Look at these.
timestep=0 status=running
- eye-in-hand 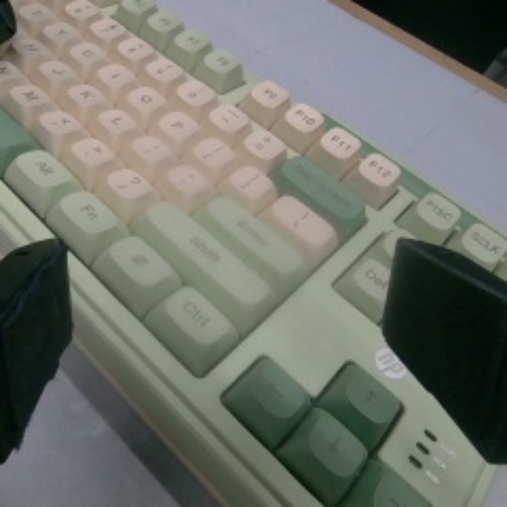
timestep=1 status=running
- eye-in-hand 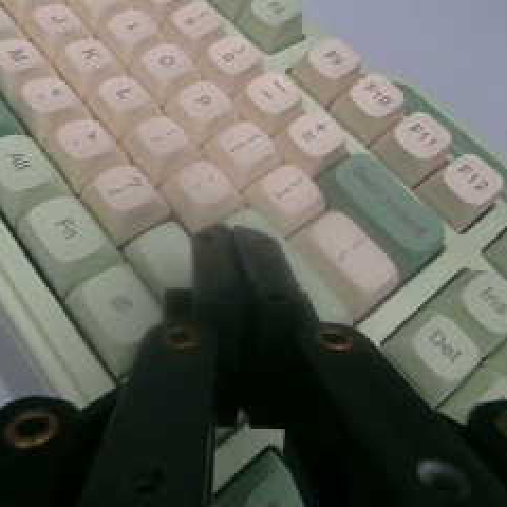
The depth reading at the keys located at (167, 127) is 5.1 inches.
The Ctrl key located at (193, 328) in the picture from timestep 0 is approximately 0.8 inches in width.
